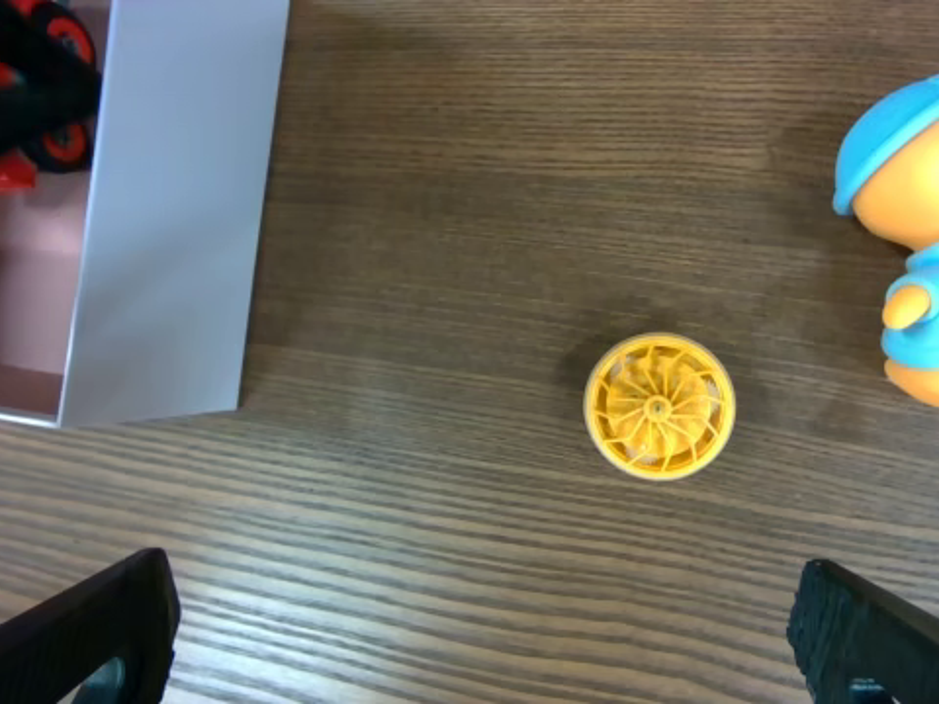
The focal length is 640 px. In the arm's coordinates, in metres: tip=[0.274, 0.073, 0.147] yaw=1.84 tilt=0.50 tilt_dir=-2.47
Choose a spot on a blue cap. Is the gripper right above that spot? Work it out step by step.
Blue cap: pixel (928, 98)
Spot straight below the gripper: (579, 451)
Offset right in the image ≈ 0.106 m
Offset up in the image ≈ 0.114 m
Image right, in the arm's axes = (cos(yaw), sin(yaw)) = (cos(1.84), sin(1.84)) = (-0.266, 0.964)
Image up, in the arm's axes = (-sin(yaw), cos(yaw)) = (-0.964, -0.266)
Move = offset right * image right + offset up * image up = 0.106 * (-0.266, 0.964) + 0.114 * (-0.964, -0.266) = (-0.138, 0.072) m
New position = tip + move = (0.274, 0.073) + (-0.138, 0.072) = (0.136, 0.145) m
Distance to move = sqrt((-0.138)^2 + 0.072^2) = 0.156 m
Lined up (within 0.02 m)? 0.156 >= 0.02, so no
